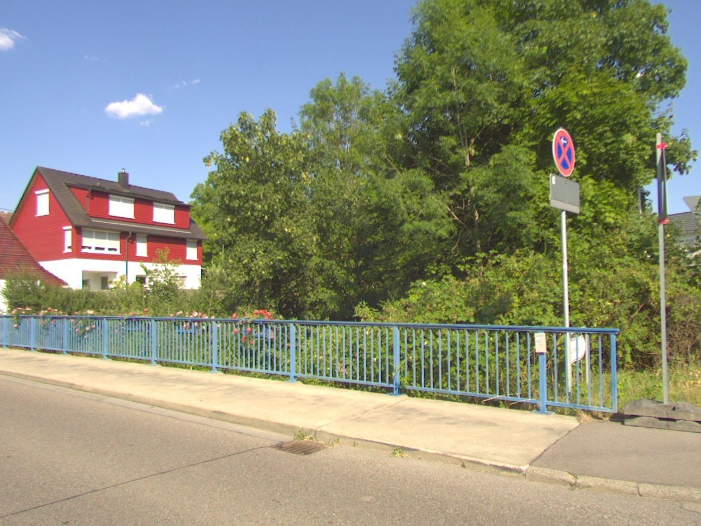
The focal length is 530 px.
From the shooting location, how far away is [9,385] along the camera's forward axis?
9.60 metres

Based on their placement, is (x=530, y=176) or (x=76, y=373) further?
(x=530, y=176)

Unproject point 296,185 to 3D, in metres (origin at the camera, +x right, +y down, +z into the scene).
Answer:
(-2.27, -3.14, 22.26)

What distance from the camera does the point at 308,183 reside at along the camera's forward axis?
18173 mm

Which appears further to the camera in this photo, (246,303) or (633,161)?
(246,303)

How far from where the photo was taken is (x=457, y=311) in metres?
8.98

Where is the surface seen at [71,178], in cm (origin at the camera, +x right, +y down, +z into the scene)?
(-1983, -580, 3782)

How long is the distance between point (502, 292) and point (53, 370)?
927cm

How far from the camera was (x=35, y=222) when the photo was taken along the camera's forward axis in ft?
121

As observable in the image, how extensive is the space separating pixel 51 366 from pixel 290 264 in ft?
25.7

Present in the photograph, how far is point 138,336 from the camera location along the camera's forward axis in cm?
1137

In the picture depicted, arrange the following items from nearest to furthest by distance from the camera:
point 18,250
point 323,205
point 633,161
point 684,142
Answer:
point 633,161
point 684,142
point 323,205
point 18,250

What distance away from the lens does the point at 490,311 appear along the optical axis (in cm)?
924

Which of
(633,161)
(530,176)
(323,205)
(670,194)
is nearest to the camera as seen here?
(670,194)

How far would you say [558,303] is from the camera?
917 cm

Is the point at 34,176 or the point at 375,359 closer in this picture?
the point at 375,359

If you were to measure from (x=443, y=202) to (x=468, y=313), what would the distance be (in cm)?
500

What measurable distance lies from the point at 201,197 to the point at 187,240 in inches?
762

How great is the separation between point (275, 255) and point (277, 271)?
264 cm

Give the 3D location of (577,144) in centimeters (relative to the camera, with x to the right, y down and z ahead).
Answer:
(301, -153, 707)

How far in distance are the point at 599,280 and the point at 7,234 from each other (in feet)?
108

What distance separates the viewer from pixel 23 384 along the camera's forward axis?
9.80 meters

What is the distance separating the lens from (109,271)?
1429 inches
